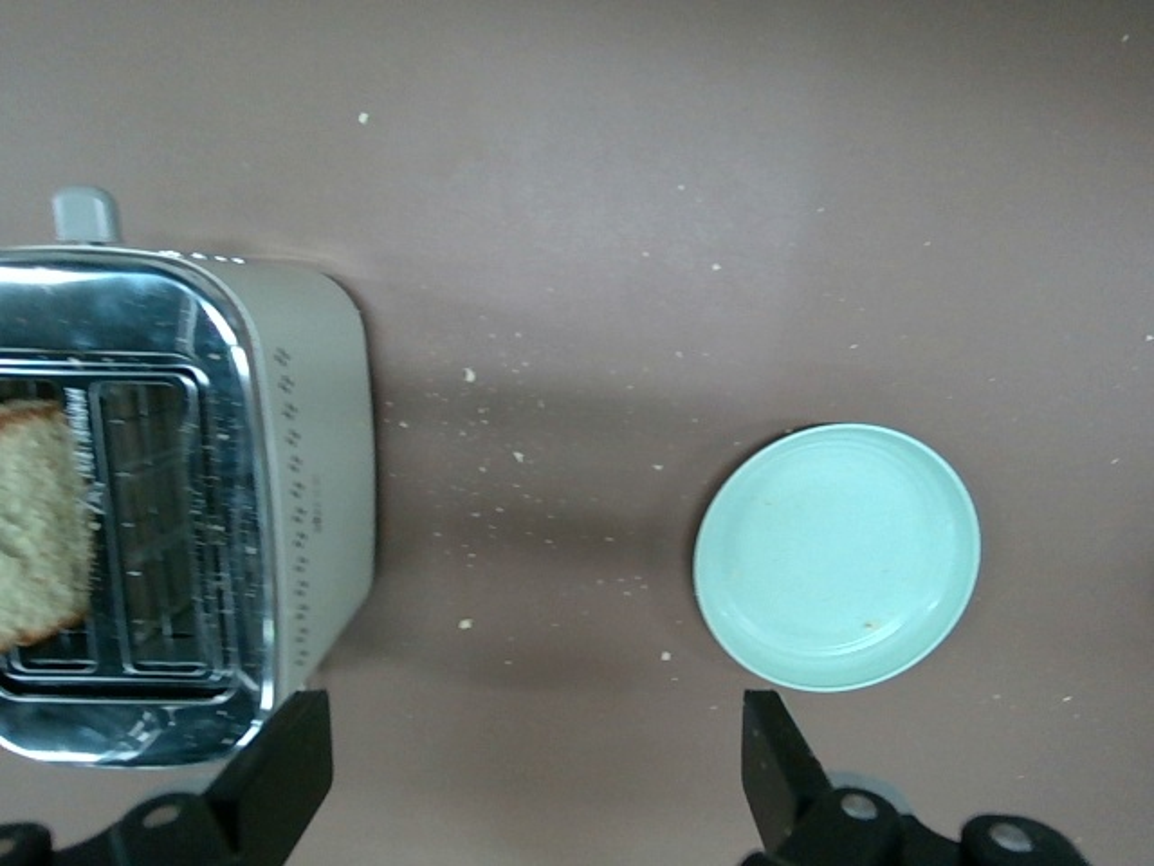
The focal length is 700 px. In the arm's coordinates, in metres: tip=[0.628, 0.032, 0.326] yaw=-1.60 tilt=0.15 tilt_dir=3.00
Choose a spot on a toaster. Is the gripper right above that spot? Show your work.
Toaster: at (206, 374)
Going straight down, the gripper lands at: (575, 420)
Offset right in the picture: about -0.152 m
Offset up in the picture: about 0.061 m
Picture right, in the arm's axes = (cos(yaw), sin(yaw)) = (cos(-1.60), sin(-1.60)) = (-0.029, -1.000)
Picture up, in the arm's axes = (-sin(yaw), cos(yaw)) = (1.000, -0.029)
Move = offset right * picture right + offset up * picture up = -0.152 * (-0.029, -1.000) + 0.061 * (1.000, -0.029) = (0.065, 0.150) m
Target = tip + move = (0.628, 0.032) + (0.065, 0.150) = (0.693, 0.182) m
Distance to move = sqrt(0.065^2 + 0.150^2) = 0.163 m
Lined up (within 0.02 m)? 0.163 >= 0.02, so no
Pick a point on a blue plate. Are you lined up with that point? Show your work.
Blue plate: at (839, 551)
Going straight down, the gripper lands at: (575, 420)
Offset right in the picture: about 0.190 m
Offset up in the picture: about -0.099 m
Picture right, in the arm's axes = (cos(yaw), sin(yaw)) = (cos(-1.60), sin(-1.60)) = (-0.029, -1.000)
Picture up, in the arm's axes = (-sin(yaw), cos(yaw)) = (1.000, -0.029)
Move = offset right * picture right + offset up * picture up = 0.190 * (-0.029, -1.000) + (-0.099) * (1.000, -0.029) = (-0.105, -0.187) m
Target = tip + move = (0.628, 0.032) + (-0.105, -0.187) = (0.523, -0.155) m
Distance to move = sqrt((-0.105)^2 + (-0.187)^2) = 0.214 m
Lined up (within 0.02 m)? 0.214 >= 0.02, so no
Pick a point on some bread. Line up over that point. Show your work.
Bread: at (45, 536)
Going straight down, the gripper lands at: (575, 420)
Offset right in the picture: about -0.237 m
Offset up in the picture: about -0.012 m
Picture right, in the arm's axes = (cos(yaw), sin(yaw)) = (cos(-1.60), sin(-1.60)) = (-0.029, -1.000)
Picture up, in the arm's axes = (-sin(yaw), cos(yaw)) = (1.000, -0.029)
Move = offset right * picture right + offset up * picture up = -0.237 * (-0.029, -1.000) + (-0.012) * (1.000, -0.029) = (-0.005, 0.237) m
Target = tip + move = (0.628, 0.032) + (-0.005, 0.237) = (0.623, 0.269) m
Distance to move = sqrt((-0.005)^2 + 0.237^2) = 0.237 m
Lined up already (within 0.02 m)? 0.237 >= 0.02, so no
